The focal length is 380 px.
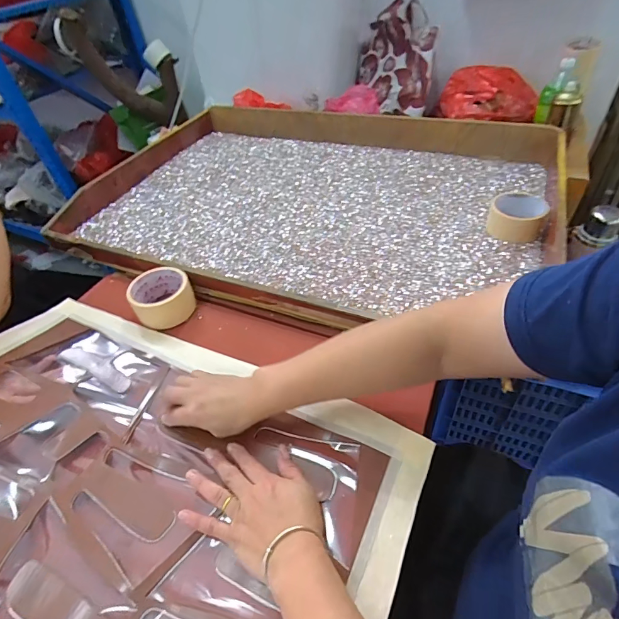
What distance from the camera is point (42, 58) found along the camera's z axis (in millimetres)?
1351

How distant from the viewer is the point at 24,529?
0.396m

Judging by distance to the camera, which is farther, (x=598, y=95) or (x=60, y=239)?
(x=598, y=95)

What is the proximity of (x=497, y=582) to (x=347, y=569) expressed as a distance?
0.470 ft

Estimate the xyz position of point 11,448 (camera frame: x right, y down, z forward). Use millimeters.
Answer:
(-345, 161, 444)

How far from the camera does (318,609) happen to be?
290mm

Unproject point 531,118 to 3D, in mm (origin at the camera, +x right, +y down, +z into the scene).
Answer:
(612, -525, 1054)

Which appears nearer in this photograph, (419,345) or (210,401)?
(419,345)

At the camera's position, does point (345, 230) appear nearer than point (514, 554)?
No

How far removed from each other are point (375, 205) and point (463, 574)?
615 millimetres

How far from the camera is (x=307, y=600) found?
0.981 feet

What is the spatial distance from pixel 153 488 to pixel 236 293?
0.295 metres

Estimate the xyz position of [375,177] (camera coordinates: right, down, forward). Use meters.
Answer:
(0.147, -0.295, 0.855)

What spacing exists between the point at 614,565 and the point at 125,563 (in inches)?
15.73

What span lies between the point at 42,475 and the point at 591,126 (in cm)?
145.8

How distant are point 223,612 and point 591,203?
1551 millimetres

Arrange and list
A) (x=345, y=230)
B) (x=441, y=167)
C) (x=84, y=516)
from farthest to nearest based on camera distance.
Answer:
(x=441, y=167), (x=345, y=230), (x=84, y=516)

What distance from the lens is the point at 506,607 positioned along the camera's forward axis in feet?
1.104

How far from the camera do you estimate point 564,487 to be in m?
0.248

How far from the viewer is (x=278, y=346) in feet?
1.779

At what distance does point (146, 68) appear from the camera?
158.9 centimetres

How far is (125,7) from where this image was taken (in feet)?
4.986

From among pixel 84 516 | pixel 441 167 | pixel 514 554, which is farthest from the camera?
pixel 441 167
